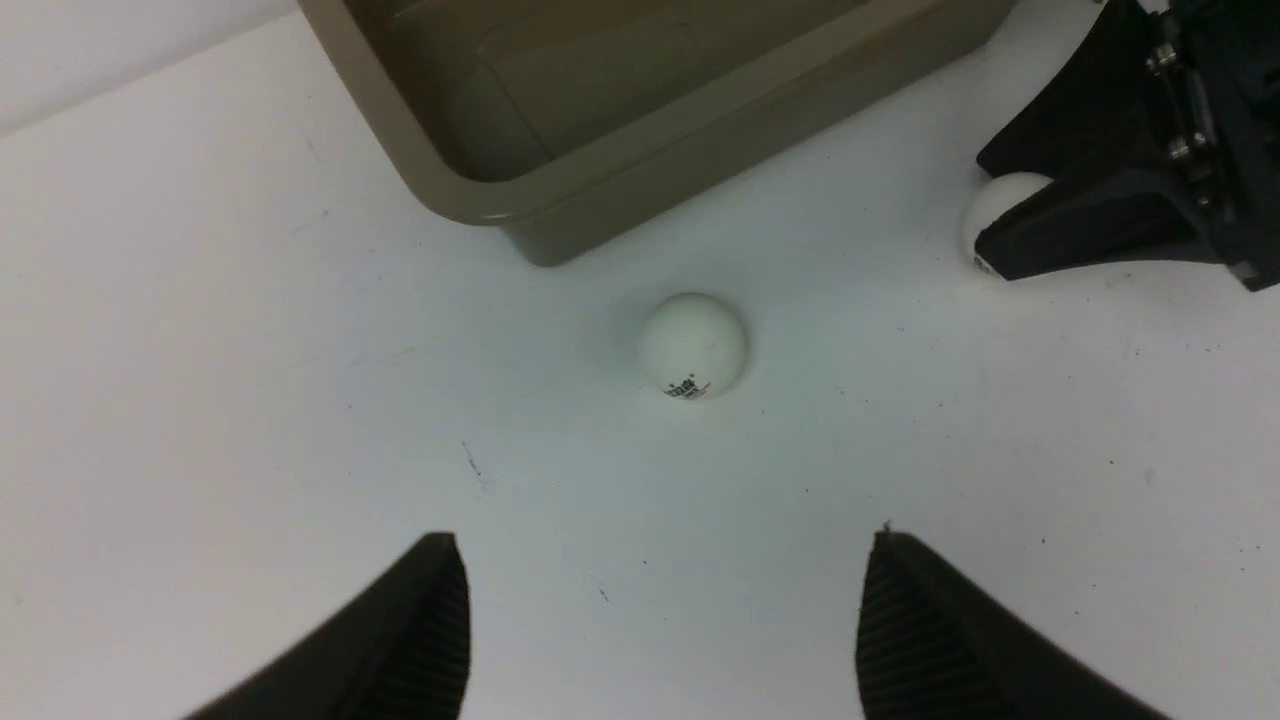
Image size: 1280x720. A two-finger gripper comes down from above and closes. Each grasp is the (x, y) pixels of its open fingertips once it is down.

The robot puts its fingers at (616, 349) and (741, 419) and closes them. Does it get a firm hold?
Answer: Yes

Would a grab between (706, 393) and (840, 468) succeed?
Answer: No

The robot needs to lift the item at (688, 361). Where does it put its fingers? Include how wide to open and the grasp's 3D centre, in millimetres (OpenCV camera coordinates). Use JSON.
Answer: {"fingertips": [[615, 365], [769, 365]], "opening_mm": 59, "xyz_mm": [18, -2, 347]}

